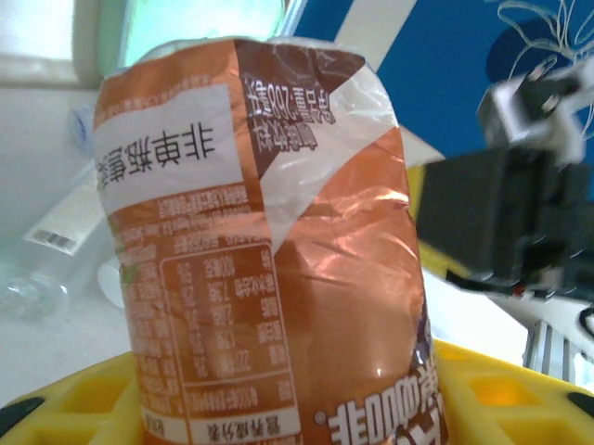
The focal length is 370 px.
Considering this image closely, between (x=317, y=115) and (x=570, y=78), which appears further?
(x=570, y=78)

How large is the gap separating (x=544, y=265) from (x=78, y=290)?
11.40 inches

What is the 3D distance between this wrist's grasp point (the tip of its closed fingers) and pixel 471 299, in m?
0.54

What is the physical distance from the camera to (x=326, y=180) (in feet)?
0.20

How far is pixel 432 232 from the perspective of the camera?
0.16m

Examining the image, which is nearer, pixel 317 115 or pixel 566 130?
pixel 317 115

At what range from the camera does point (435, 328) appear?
0.47 m

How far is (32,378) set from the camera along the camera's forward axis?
239 mm

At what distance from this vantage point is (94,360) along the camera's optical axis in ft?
0.86

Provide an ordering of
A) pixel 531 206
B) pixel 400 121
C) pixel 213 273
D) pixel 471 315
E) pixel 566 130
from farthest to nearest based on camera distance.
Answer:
1. pixel 400 121
2. pixel 471 315
3. pixel 566 130
4. pixel 531 206
5. pixel 213 273

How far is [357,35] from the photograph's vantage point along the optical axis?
686 millimetres

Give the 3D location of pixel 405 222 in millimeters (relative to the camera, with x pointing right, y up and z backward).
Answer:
(19, 0, -65)

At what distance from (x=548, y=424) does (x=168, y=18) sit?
57.2cm

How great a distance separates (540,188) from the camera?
0.15 metres

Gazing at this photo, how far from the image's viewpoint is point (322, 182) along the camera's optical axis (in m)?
0.06

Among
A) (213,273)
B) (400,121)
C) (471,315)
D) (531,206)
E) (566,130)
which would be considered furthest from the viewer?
(400,121)

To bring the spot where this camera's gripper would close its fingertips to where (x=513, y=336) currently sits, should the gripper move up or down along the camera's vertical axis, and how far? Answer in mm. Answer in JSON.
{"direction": "down", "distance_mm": 134}

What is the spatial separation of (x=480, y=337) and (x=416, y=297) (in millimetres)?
505

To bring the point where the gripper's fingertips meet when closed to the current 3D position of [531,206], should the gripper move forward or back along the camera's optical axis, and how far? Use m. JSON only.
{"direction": "forward", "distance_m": 0.064}

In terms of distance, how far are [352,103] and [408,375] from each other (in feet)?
0.16

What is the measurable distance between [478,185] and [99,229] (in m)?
0.27

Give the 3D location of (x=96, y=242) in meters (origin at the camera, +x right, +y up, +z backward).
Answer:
(-0.156, -0.016, -0.280)

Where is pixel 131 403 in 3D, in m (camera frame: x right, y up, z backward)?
(-0.029, -0.032, -0.063)

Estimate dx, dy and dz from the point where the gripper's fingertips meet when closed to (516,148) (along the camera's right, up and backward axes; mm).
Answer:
(94, 67, -64)

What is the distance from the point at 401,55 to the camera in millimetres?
649

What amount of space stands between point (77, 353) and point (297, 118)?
280 mm

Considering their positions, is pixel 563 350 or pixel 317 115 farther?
pixel 563 350
